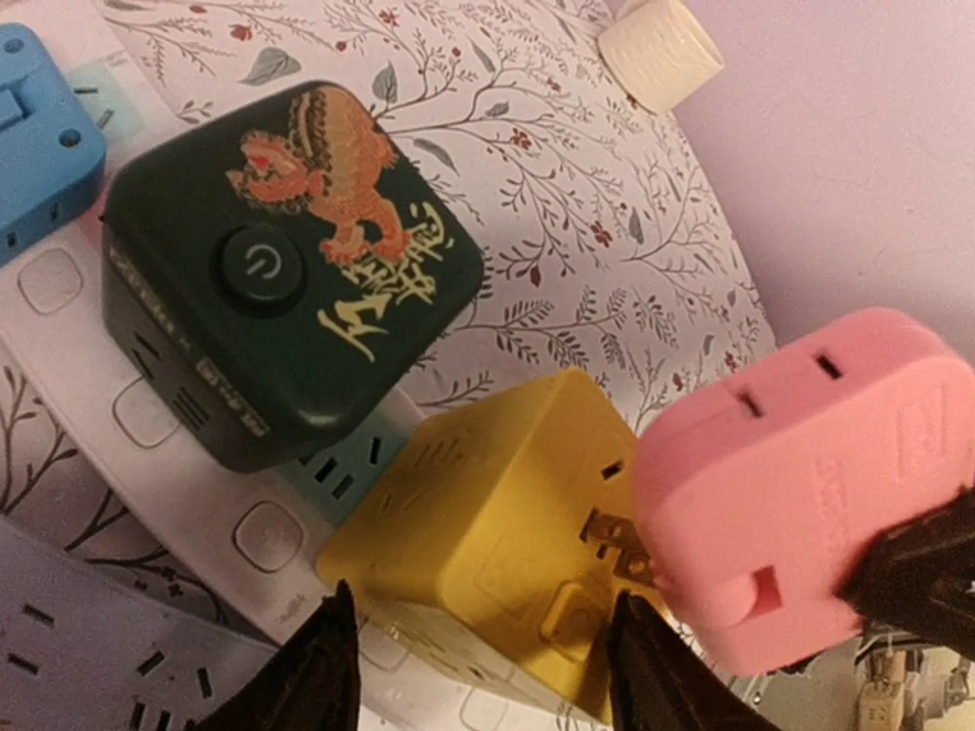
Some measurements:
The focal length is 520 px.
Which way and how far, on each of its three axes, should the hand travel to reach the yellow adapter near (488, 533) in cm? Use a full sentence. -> Getting the fingertips onto the yellow adapter near (488, 533) requires moving 0.1 centimetres to the right, 2.4 centimetres up and 0.2 centimetres forward.
